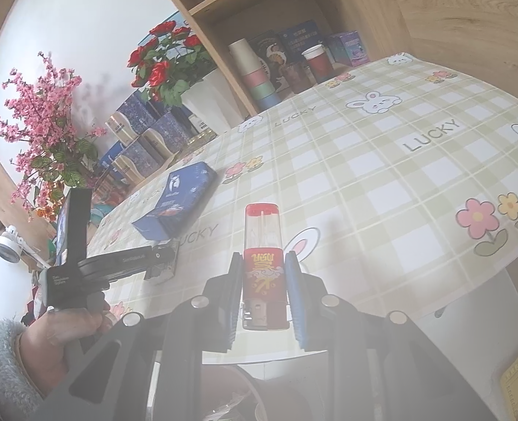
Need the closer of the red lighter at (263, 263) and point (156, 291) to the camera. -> the red lighter at (263, 263)
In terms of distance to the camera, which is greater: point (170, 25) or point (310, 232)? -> point (170, 25)
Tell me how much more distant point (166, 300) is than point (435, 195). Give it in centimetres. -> around 9.4 cm
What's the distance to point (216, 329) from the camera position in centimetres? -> around 7.0 cm
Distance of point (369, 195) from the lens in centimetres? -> around 19.8 cm
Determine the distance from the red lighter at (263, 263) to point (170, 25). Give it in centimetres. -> around 68.5 cm
